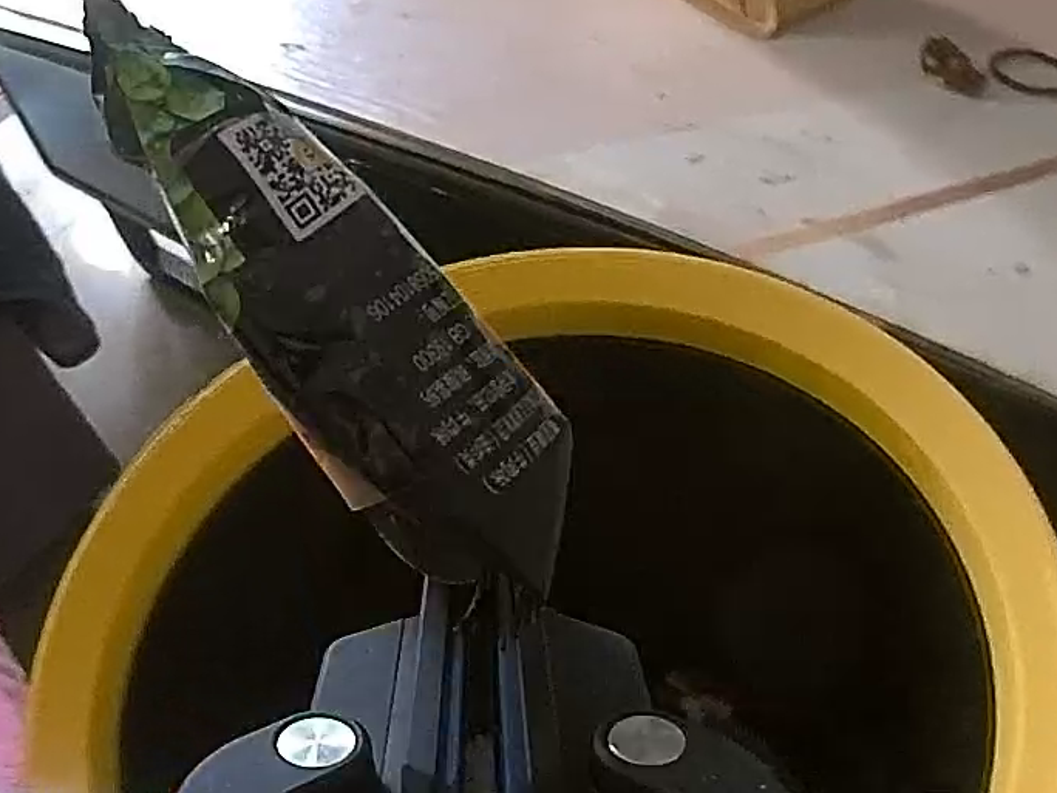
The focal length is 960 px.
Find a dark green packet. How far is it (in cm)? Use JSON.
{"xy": [435, 433], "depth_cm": 8.9}
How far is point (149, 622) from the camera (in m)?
0.261
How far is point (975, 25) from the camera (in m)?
0.480
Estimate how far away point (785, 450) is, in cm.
27.7
